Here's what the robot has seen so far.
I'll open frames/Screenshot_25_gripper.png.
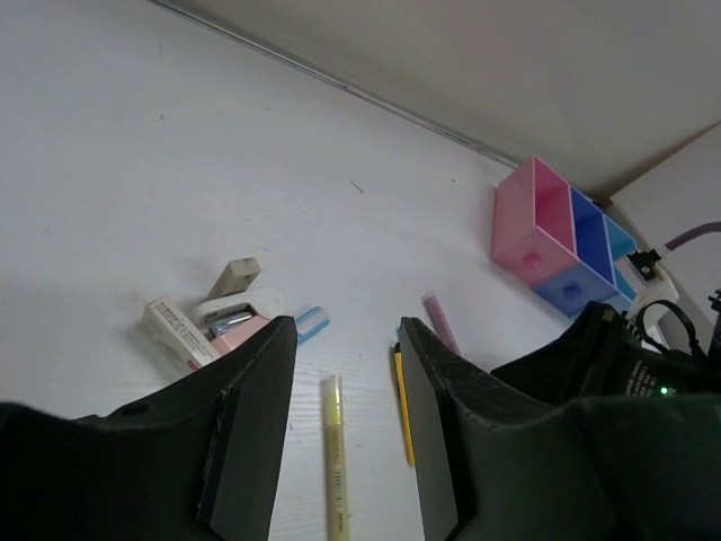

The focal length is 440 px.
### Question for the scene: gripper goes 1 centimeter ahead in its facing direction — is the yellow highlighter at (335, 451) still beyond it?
yes

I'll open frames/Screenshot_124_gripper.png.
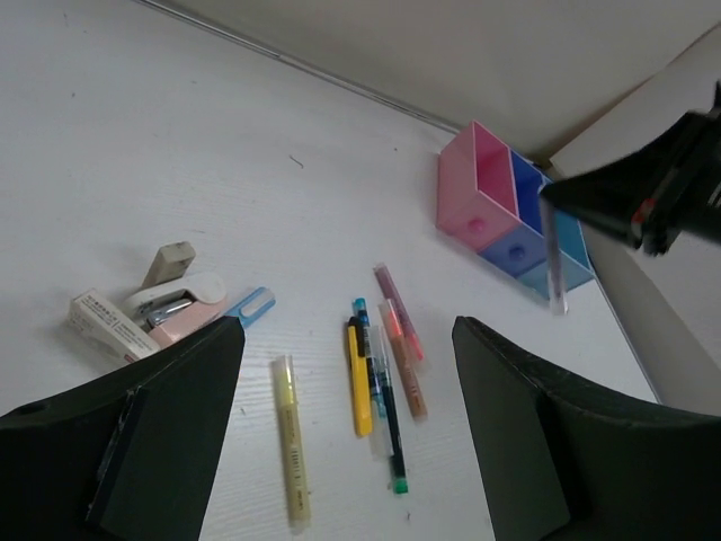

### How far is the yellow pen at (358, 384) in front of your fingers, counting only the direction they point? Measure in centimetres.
around 7.9 centimeters

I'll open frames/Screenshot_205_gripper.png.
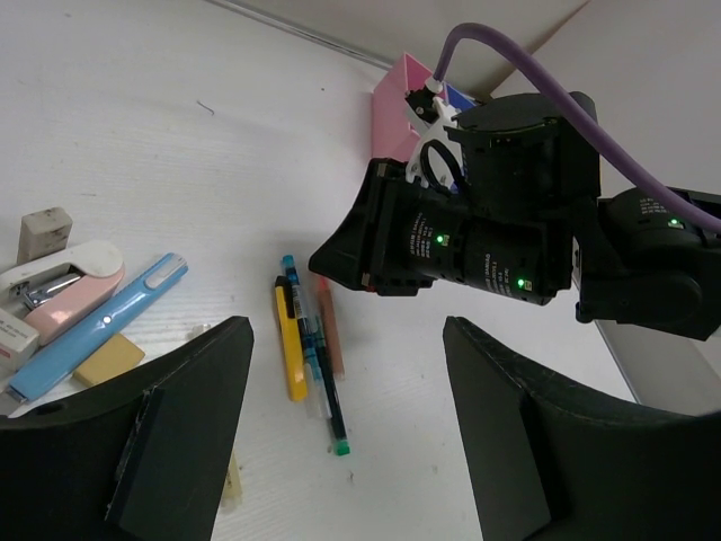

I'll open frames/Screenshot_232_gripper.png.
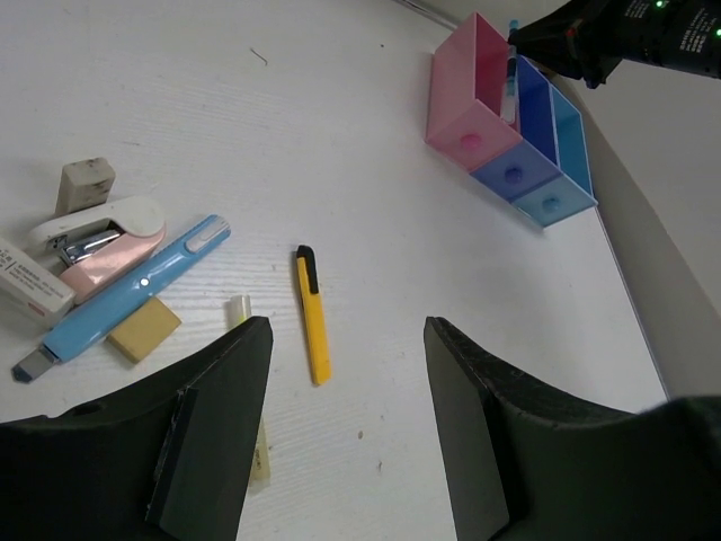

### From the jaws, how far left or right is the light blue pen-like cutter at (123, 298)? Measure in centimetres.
left: 12.8 centimeters

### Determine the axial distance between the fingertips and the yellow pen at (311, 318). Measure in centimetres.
around 9.5 centimeters

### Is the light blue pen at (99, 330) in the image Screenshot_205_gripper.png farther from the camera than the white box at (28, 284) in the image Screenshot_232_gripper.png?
yes

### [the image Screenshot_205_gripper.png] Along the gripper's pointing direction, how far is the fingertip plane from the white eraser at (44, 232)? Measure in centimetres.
around 8.2 centimeters

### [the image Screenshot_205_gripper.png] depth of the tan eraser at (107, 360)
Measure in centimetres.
around 25.9 centimeters

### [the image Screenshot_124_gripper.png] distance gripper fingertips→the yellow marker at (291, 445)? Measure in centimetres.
around 19.3 centimeters

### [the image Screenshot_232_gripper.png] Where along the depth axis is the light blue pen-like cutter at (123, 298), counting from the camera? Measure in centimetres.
around 24.5 centimeters

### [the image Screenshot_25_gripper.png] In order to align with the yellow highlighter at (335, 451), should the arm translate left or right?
left

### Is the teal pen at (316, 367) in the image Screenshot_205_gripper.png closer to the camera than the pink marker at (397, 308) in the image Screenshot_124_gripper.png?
yes

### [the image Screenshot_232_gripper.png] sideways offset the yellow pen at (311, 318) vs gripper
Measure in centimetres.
left: 3.1 centimeters

